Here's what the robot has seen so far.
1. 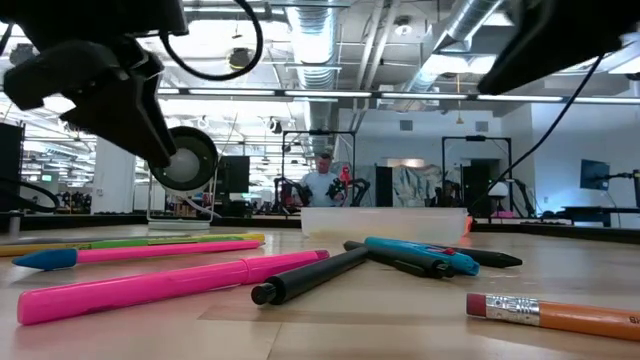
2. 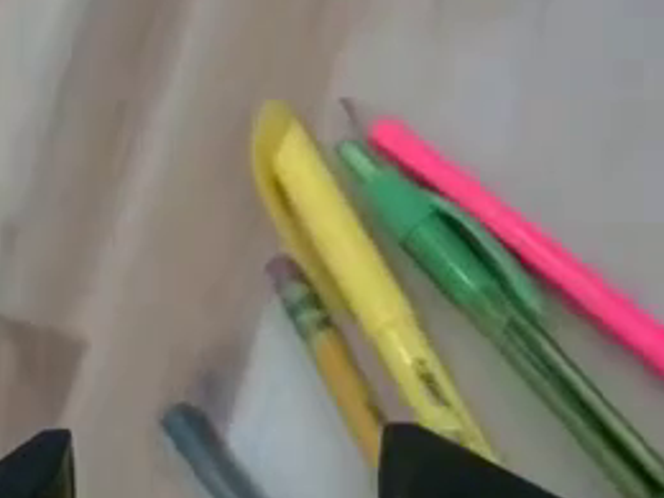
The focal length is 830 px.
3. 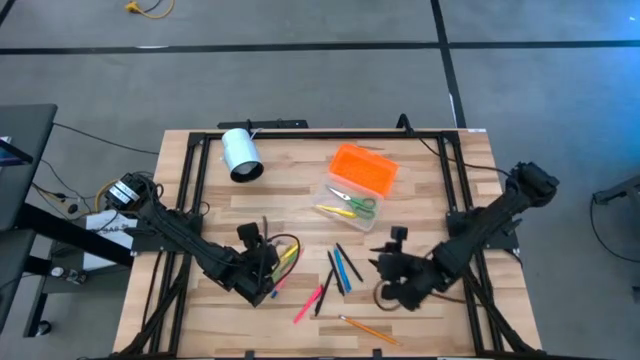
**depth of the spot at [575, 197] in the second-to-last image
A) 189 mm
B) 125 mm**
A

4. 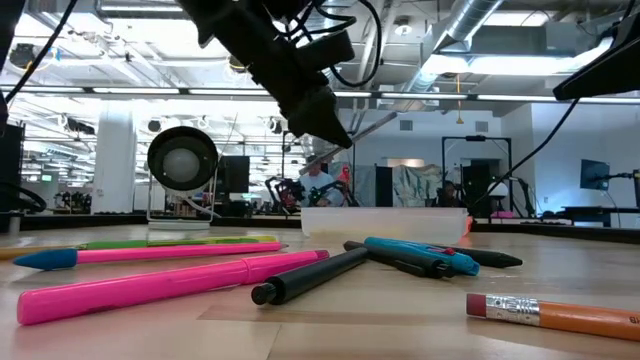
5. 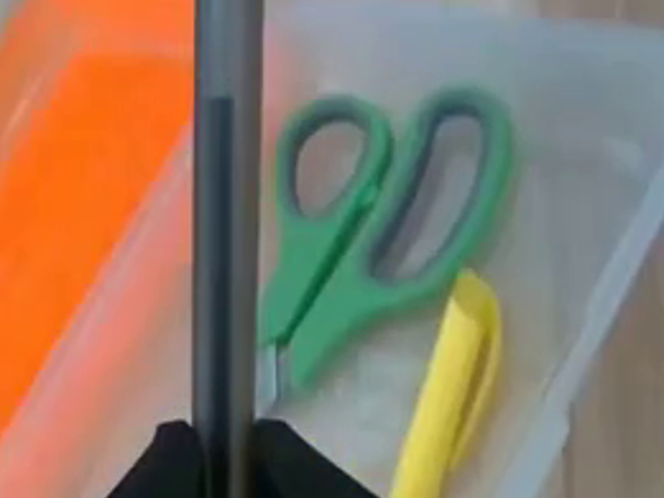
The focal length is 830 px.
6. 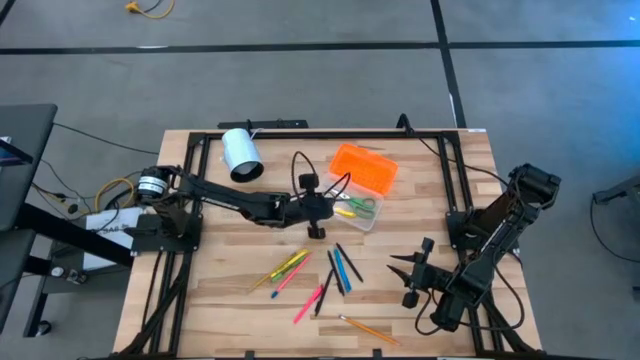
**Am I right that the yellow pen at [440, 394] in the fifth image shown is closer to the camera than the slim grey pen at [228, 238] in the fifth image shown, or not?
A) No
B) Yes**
A

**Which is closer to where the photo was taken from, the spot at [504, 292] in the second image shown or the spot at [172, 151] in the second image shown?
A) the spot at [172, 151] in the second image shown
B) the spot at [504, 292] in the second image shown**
B

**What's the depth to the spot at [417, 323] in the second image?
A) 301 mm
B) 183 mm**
B

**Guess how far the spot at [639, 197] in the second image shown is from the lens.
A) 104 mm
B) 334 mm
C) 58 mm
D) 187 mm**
D

